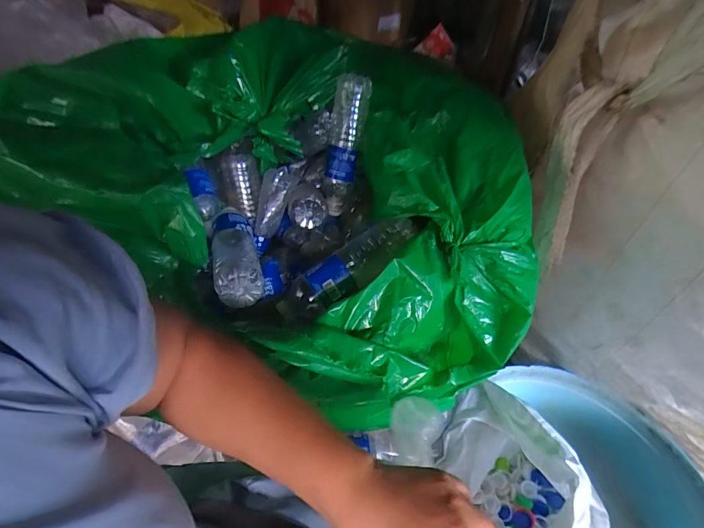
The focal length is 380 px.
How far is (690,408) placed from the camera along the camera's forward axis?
70.9 cm

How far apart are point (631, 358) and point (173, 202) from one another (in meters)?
0.834

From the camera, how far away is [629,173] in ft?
1.941

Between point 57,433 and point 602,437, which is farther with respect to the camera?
point 602,437

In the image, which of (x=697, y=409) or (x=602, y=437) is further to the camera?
(x=602, y=437)

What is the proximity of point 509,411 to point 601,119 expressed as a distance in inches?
20.57

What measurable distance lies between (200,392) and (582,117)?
1.933 feet

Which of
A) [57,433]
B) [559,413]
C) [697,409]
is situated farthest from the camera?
[559,413]

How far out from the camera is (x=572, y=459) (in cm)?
61.2

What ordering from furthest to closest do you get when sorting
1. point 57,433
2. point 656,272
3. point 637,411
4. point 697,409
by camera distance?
point 637,411 → point 697,409 → point 656,272 → point 57,433

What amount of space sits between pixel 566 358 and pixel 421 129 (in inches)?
26.56

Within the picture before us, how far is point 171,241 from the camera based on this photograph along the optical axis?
48.7 cm

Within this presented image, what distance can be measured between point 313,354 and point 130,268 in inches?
7.28

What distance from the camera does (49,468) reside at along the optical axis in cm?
16.6

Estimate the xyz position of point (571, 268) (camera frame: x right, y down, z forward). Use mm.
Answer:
(448, 10, 781)

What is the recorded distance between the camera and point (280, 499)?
0.419 metres

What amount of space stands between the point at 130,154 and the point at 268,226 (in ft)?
0.688

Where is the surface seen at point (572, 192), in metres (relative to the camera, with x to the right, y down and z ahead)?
(0.359, -0.117, 0.622)

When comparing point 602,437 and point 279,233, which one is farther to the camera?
point 602,437

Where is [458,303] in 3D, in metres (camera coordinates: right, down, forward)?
(0.132, 0.049, 0.475)

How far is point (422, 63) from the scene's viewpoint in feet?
2.461

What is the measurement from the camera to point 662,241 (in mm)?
569

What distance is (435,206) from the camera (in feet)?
1.571
